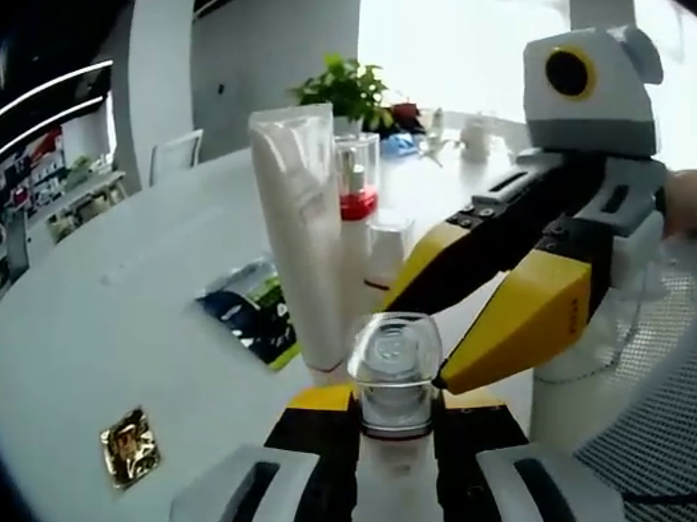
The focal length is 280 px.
Estimate how far from the lens the white tube at (301,234) is. [cm] Format: JSON
=> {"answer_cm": 12.2}
From the surface at (454,140), how far is the white tube at (301,234)? [cm] Format: JSON
=> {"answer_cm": 99.9}
What's the spatial distance between the surface at (238,68) and the surface at (531,101)? [cm] Format: JSON
=> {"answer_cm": 307.5}
At what distance from the camera does the surface at (260,308) appear? [cm] Format: JSON
=> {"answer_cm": 27.5}
